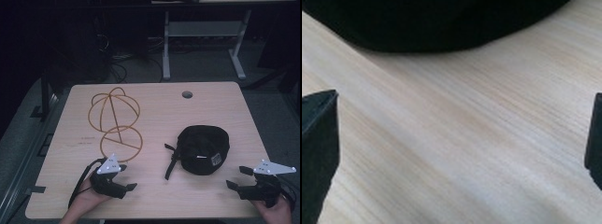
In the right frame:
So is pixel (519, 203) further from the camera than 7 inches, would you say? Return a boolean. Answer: false
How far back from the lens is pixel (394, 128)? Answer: about 5.7 inches
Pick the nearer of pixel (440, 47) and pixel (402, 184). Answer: pixel (402, 184)
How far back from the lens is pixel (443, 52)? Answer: about 6.4 inches
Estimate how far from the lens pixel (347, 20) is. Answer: about 5.5 inches
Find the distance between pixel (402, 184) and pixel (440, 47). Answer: about 2.6 inches
